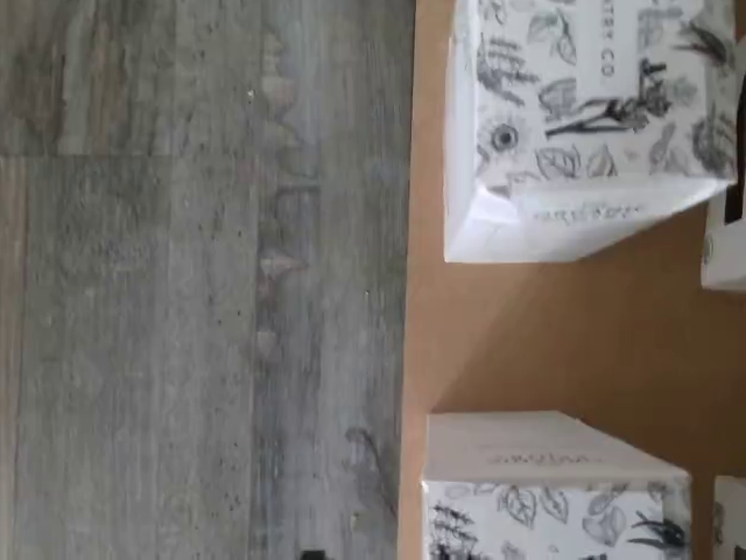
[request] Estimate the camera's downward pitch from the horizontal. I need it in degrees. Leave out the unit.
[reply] 85
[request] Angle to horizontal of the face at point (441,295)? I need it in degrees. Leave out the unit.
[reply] 4
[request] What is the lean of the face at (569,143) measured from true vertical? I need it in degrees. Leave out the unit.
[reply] 80
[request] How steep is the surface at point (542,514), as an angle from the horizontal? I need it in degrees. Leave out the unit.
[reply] 7
